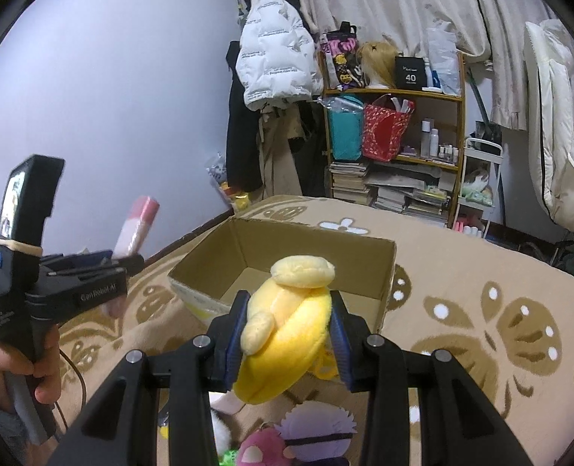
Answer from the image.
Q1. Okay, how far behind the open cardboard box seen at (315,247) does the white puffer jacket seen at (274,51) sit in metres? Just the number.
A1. 0.438

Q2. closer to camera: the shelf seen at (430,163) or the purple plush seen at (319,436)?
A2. purple plush

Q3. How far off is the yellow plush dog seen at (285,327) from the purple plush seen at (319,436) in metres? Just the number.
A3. 0.150

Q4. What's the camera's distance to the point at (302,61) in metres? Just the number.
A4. 0.791

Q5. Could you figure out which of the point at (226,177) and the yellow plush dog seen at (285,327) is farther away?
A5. point at (226,177)

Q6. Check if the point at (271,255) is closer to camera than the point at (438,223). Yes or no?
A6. Yes.

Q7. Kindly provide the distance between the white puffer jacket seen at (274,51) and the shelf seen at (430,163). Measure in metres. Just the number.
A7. 0.844

